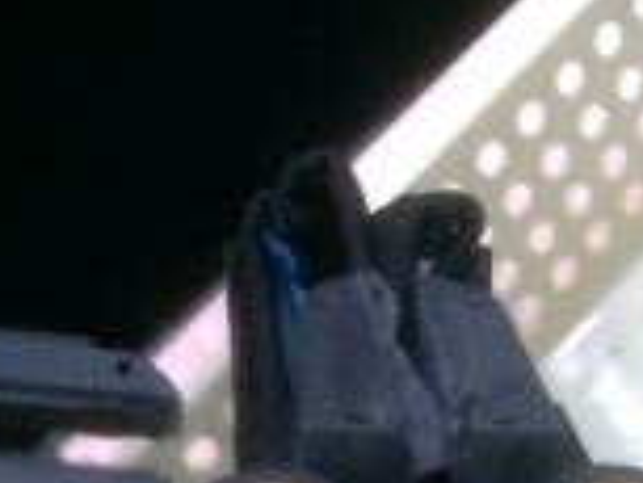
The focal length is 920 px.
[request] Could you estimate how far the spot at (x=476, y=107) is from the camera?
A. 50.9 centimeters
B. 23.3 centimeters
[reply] B
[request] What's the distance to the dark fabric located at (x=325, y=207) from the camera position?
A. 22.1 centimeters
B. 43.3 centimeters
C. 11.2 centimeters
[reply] C
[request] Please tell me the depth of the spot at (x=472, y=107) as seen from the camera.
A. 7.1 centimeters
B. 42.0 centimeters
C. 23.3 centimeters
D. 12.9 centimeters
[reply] C
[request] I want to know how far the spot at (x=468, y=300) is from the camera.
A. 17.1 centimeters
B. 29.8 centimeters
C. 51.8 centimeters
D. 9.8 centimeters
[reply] D
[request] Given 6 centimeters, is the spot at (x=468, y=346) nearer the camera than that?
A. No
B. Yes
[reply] A
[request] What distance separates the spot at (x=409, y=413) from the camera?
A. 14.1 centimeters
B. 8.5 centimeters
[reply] B
